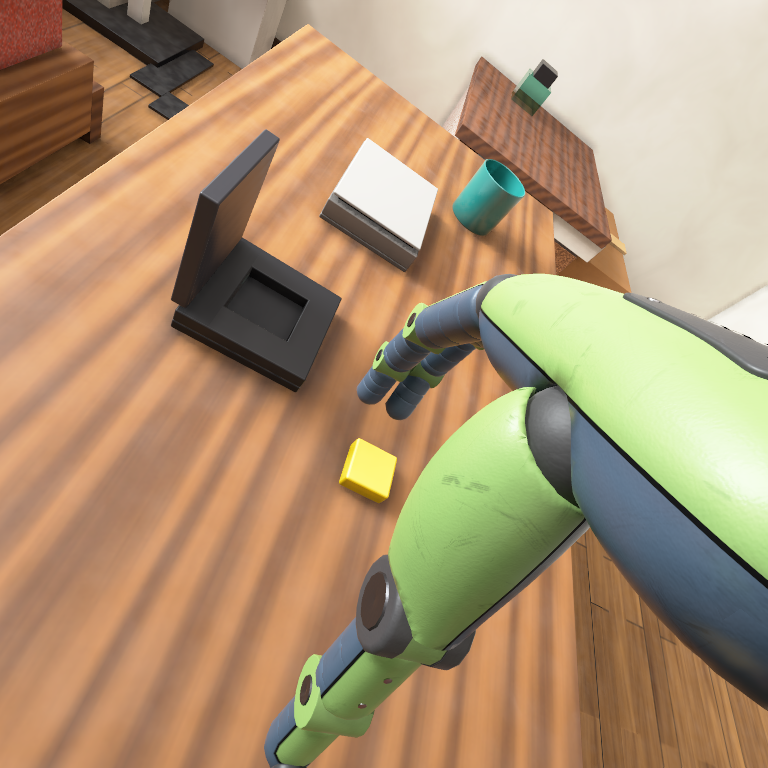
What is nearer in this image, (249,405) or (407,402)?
(407,402)

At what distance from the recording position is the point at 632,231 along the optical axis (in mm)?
2735

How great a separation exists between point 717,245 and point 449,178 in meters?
2.537

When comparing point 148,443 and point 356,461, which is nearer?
point 148,443

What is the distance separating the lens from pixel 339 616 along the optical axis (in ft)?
1.308

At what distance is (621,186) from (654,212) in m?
0.260

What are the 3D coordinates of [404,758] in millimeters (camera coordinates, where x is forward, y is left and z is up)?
(369, -16, -300)

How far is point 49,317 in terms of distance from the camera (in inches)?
15.77

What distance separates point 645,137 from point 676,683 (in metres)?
2.466

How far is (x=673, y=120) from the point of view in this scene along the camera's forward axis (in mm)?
2293

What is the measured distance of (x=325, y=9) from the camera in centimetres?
226.4

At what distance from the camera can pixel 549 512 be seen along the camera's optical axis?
0.253ft

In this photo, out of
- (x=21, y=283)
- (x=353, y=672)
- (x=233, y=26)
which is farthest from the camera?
(x=233, y=26)

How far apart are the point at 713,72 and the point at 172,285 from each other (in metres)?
2.740

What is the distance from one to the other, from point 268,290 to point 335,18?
96.24 inches

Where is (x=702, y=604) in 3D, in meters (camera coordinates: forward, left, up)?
(0.052, -0.036, -0.025)

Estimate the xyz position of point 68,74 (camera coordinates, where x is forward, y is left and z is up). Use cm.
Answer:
(125.6, 85.9, 84.3)

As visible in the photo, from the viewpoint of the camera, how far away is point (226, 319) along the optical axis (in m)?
0.459

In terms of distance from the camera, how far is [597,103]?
7.574 feet

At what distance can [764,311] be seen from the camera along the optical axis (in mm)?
2727

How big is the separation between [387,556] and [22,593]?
1.059 feet

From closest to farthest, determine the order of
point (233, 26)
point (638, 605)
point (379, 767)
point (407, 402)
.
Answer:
point (407, 402) → point (379, 767) → point (638, 605) → point (233, 26)

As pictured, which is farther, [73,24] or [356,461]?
[73,24]
